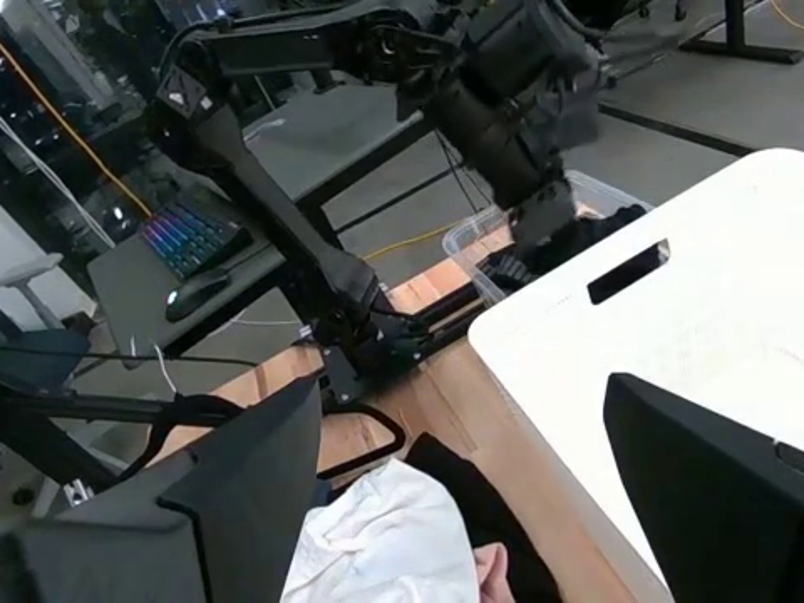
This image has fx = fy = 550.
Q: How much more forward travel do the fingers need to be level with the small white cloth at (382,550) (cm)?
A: 28.8 cm.
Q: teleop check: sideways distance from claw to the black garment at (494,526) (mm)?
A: 54 mm right.
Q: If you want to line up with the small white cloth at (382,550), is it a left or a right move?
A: Left.
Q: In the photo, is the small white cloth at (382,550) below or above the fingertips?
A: Below.
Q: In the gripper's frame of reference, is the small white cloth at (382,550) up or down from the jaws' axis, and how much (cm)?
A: 33.3 cm down.
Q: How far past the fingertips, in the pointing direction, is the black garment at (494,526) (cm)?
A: 29.1 cm.
